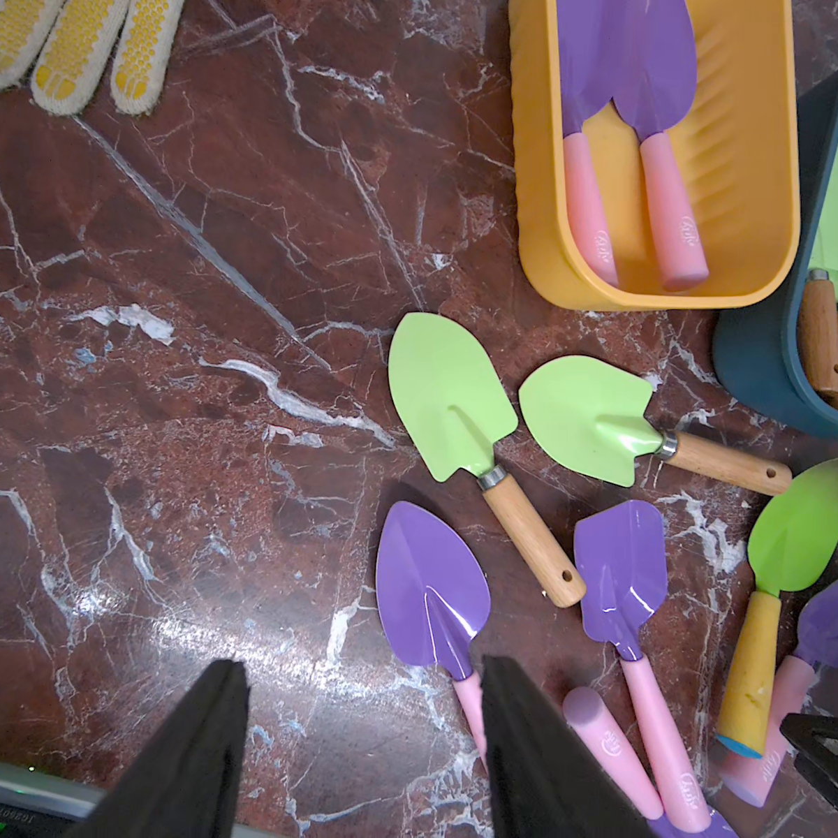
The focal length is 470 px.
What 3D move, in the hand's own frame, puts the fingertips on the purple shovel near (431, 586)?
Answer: right by 4.4 centimeters / down by 13.2 centimeters / forward by 15.4 centimeters
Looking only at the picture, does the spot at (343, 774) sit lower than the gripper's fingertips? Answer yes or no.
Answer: yes
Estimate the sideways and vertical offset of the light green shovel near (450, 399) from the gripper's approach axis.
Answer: right by 5.7 centimeters / down by 3.9 centimeters
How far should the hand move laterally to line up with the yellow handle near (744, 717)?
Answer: right by 25.2 centimeters
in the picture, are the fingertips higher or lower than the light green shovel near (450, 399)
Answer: lower
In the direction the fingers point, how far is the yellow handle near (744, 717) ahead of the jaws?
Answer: about 12.9 centimeters
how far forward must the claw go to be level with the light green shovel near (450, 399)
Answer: about 21.1 centimeters
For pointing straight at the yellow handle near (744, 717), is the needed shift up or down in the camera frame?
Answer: down
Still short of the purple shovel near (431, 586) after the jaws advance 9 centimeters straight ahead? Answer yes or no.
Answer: yes
